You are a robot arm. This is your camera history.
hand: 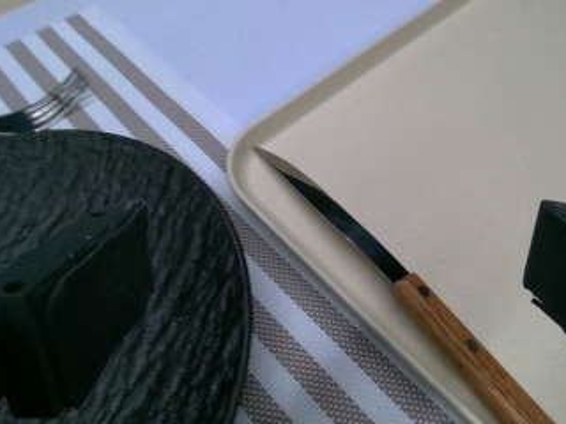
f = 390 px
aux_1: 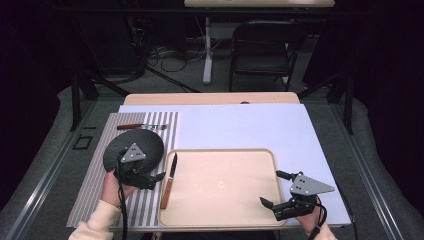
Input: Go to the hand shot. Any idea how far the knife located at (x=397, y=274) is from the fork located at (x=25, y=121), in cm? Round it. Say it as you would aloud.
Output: twenty-four centimetres
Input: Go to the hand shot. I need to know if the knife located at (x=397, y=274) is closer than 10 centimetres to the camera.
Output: no
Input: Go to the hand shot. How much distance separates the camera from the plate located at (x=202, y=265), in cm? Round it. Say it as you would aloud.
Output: seventeen centimetres
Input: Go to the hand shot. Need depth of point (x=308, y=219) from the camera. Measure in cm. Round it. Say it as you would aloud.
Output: nineteen centimetres
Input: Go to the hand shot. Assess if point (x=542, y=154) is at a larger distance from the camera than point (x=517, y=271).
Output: yes
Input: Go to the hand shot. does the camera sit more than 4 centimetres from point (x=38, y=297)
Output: yes
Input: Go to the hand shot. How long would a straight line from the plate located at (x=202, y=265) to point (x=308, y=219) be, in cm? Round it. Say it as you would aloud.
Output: six centimetres
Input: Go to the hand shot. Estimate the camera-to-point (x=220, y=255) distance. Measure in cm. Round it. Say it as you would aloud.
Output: seventeen centimetres
